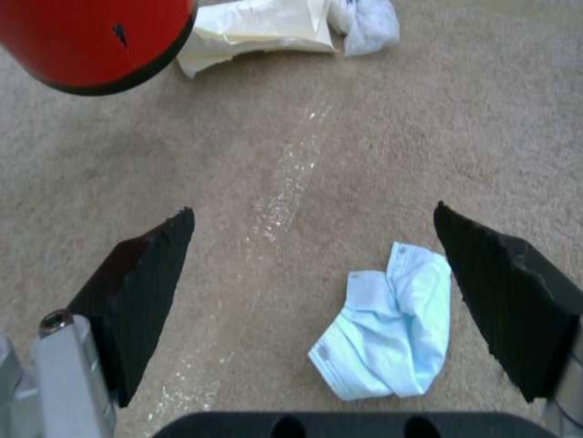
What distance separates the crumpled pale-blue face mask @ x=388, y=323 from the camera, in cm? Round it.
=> 22 cm
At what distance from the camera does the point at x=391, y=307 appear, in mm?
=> 227 mm
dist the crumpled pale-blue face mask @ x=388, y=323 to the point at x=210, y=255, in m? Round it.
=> 0.16 m
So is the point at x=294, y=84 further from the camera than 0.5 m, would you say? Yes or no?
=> no
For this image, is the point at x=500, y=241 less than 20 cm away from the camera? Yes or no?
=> yes
